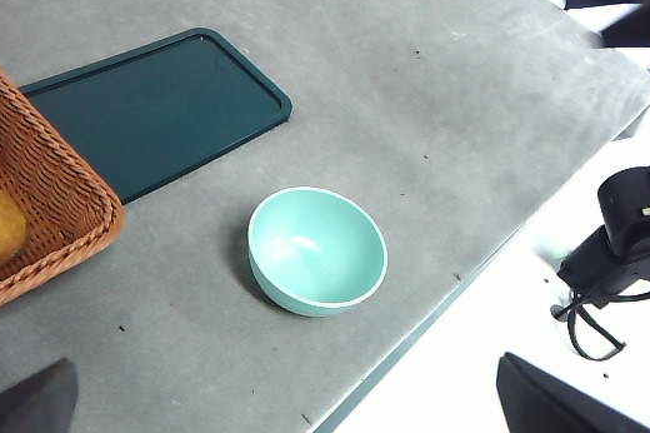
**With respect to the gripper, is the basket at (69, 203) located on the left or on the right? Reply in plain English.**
Measured against the claw, the basket at (69, 203) lies left.

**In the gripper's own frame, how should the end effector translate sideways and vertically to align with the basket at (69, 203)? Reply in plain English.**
Aligning the claw with the basket at (69, 203) in the end effector's frame takes 17.5 cm left and 6.3 cm down.

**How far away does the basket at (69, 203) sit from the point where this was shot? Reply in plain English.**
Seen from the camera, the basket at (69, 203) lies at a depth of 44.9 cm.

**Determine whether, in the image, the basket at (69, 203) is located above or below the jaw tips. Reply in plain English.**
The basket at (69, 203) appears above the jaw tips in the image.

